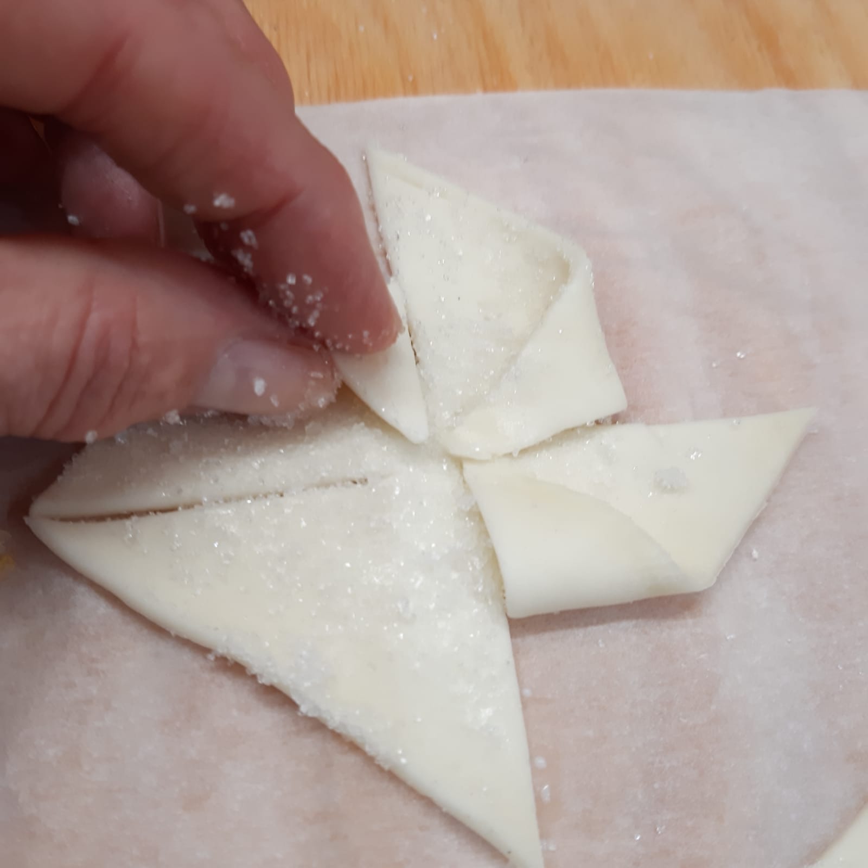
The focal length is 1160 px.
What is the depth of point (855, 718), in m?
0.146
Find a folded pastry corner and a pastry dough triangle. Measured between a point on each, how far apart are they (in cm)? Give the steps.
Folded pastry corner: pixel (629, 509), depth ≈ 14.6 cm
Pastry dough triangle: pixel (346, 613), depth ≈ 13.8 cm
Gap in the image plane ≈ 3.7 cm
Depth gap = 14.6 − 13.8 = 0.8 cm
Total distance = √(gap in the image plane² + depth gap²) = √(3.7² + 0.8²) = 3.8 cm
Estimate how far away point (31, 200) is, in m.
0.152
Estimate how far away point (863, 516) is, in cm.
15.6
